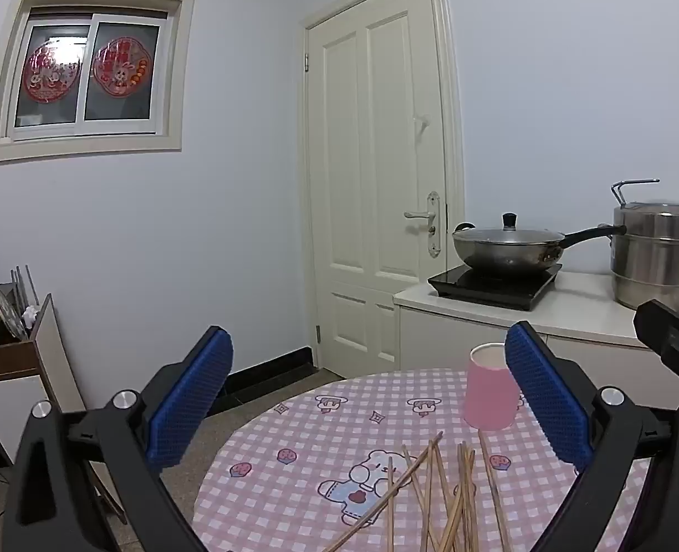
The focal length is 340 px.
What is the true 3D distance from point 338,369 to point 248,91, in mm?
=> 1584 mm
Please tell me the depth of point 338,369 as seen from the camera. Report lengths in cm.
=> 191.0 cm
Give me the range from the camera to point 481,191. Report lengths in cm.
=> 110.0 cm
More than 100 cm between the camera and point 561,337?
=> No
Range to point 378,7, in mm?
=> 1213 mm
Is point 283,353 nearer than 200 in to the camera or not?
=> Yes
